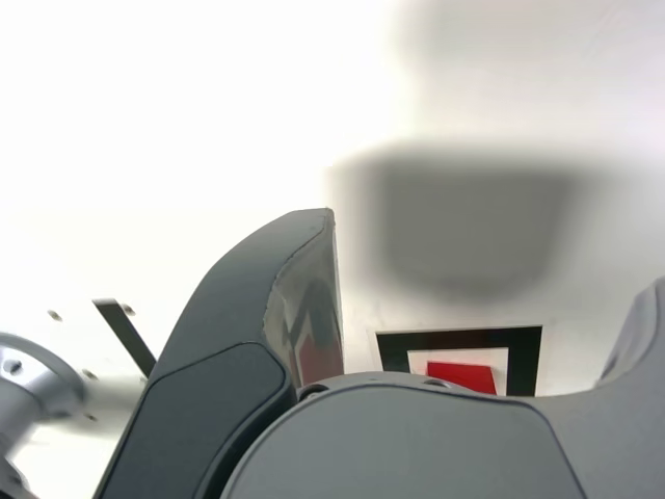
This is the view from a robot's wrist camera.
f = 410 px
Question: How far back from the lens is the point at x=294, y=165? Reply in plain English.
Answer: The range from the camera to the point at x=294, y=165 is 19.9 cm.

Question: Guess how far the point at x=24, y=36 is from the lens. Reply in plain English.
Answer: The camera depth at the point at x=24, y=36 is 18.2 cm.

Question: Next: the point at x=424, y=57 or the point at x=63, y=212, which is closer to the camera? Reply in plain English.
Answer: For the point at x=424, y=57 versus the point at x=63, y=212, closer to the camera is the point at x=424, y=57.

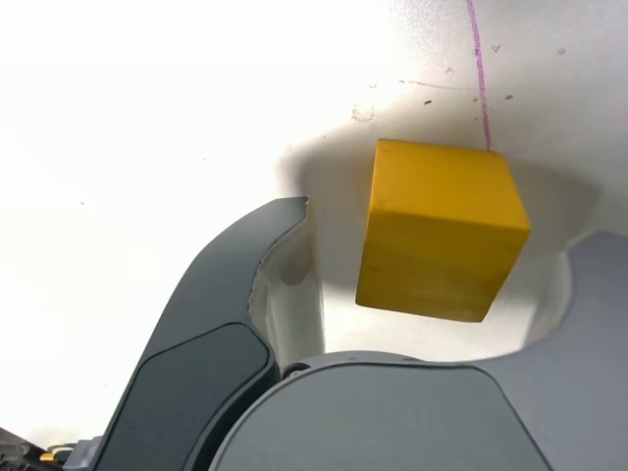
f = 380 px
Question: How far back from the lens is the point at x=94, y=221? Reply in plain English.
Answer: The range from the camera to the point at x=94, y=221 is 18.1 cm.

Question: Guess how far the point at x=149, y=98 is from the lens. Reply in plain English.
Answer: The camera depth at the point at x=149, y=98 is 13.3 cm.

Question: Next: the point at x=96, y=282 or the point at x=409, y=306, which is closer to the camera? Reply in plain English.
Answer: For the point at x=96, y=282 versus the point at x=409, y=306, closer to the camera is the point at x=409, y=306.

